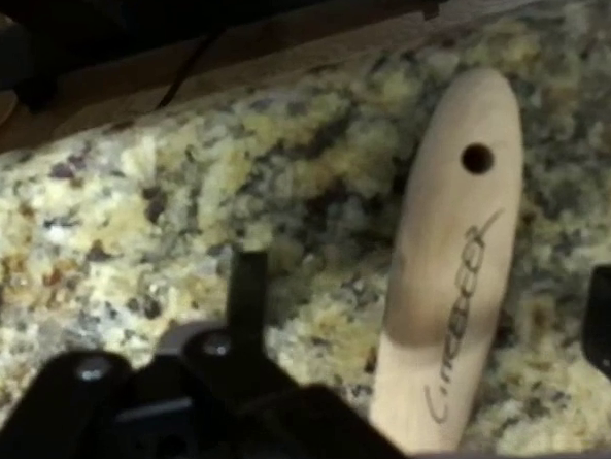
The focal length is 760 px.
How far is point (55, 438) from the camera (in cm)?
9.8
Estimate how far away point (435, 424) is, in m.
0.157
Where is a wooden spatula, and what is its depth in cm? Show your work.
Pixel: (464, 181)
Edge pixels: (394, 251), (508, 270)
Apparent size = sqrt((508 - 394)^2 + (270 - 251)^2) = 116 px
Actual size ≈ 2.4 cm
Distance from the camera = focal length * actual size / apparent size = 760 * 2.4 / 116 = 15.7 cm
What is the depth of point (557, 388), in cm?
16.3
